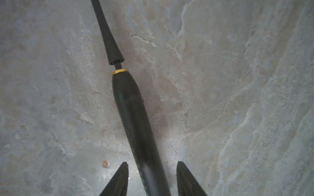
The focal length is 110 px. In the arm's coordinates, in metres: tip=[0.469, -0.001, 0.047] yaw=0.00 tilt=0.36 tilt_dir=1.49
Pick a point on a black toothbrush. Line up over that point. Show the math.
Black toothbrush: pixel (134, 119)
Spot straight below the gripper: (152, 163)
Error right in the picture ≈ -0.016 m
Error up in the picture ≈ 0.038 m
Picture right, in the arm's axes = (cos(yaw), sin(yaw)) = (cos(0.00), sin(0.00)) = (1.000, 0.000)
Picture up, in the arm's axes = (-sin(yaw), cos(yaw)) = (0.000, 1.000)
Move = error right × picture right + error up × picture up = -0.016 × (1.000, 0.000) + 0.038 × (0.000, 1.000) = (-0.016, 0.038) m
Goal = tip + move = (0.469, -0.001) + (-0.016, 0.038) = (0.453, 0.037) m
Length of the move = √((-0.016)² + 0.038²) = 0.041 m
Lined up before the move (within 0.02 m)? 0.041 ≥ 0.02, so no
